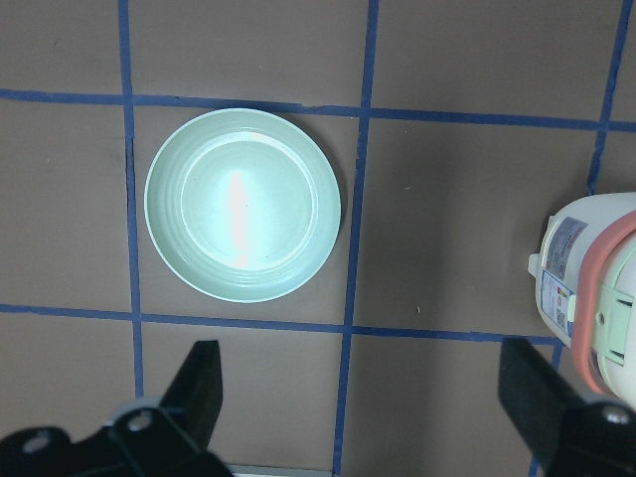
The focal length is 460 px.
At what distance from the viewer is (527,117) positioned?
0.470 m

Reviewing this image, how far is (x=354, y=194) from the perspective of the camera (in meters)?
0.487

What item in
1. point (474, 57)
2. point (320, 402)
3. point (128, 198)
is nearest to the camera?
point (474, 57)

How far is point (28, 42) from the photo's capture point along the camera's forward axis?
467 millimetres

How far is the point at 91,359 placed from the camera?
20.78 inches

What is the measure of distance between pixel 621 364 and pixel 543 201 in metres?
0.206

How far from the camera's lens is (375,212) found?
0.490m

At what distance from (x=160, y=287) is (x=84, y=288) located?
85mm

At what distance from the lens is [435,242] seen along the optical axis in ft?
1.623

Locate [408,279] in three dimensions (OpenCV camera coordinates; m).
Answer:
(0.095, 0.046, 0.503)

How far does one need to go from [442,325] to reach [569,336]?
0.143m

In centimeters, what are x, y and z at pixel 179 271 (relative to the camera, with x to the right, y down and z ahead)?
(-15.3, 3.7, 49.1)

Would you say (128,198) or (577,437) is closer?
(577,437)

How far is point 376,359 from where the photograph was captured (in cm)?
52.0

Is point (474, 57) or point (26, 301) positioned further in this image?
point (26, 301)

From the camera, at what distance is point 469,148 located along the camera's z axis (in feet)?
1.564

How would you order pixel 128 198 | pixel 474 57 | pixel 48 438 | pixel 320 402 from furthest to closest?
pixel 320 402 > pixel 128 198 > pixel 474 57 > pixel 48 438

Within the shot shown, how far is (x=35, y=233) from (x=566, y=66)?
1.925ft

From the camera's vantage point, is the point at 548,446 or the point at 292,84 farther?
the point at 292,84

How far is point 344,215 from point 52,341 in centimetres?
36.4

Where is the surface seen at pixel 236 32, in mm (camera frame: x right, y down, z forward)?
(-87, -206, 461)

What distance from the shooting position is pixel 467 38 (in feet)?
1.502

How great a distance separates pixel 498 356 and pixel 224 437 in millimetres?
330
